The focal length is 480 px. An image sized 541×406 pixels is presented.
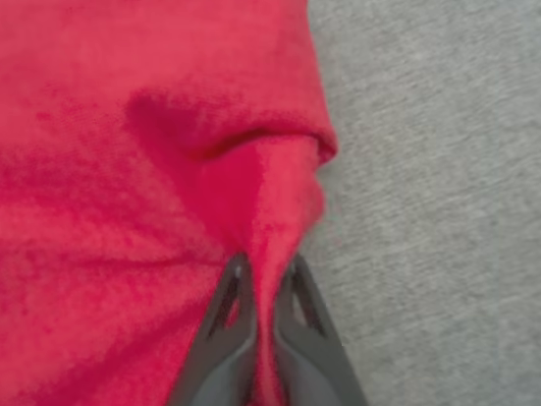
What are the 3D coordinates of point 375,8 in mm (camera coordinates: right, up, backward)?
(28, 52, -135)

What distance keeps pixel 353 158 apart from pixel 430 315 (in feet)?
0.129

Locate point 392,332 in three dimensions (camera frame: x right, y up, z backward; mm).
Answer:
(25, -27, -100)

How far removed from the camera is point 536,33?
12.6 centimetres

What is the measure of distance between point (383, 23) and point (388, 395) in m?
0.094

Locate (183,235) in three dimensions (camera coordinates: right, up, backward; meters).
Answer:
(-0.019, -0.007, -0.105)

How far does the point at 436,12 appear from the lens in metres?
0.132

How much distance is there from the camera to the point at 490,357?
0.096 m

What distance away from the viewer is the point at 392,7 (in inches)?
5.29

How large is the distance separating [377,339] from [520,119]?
62 millimetres

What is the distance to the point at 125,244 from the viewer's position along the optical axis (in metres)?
0.104

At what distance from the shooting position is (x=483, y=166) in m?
0.113

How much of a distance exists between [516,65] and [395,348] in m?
0.076

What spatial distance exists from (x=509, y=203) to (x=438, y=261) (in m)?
0.021

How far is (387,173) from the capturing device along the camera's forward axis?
11.4 centimetres

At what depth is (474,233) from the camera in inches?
4.20

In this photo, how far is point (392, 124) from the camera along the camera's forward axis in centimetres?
11.9
